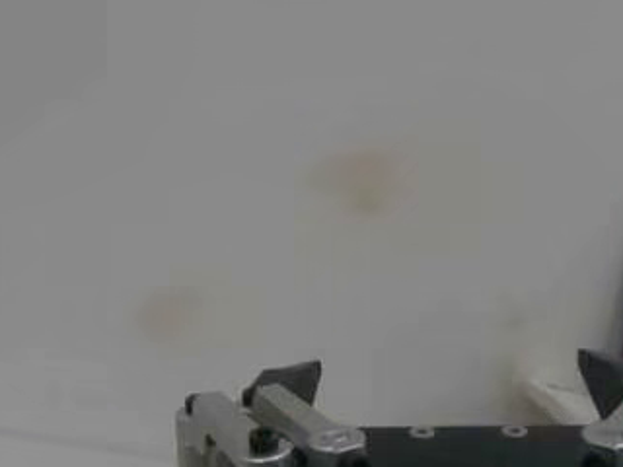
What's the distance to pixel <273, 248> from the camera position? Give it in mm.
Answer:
Maybe 681 millimetres.
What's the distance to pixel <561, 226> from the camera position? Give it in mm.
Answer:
Roughly 710 millimetres.
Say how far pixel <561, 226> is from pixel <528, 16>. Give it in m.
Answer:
That's roughly 0.244 metres.
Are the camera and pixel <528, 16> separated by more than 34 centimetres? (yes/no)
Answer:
Yes
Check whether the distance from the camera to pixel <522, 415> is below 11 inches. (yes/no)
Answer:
No
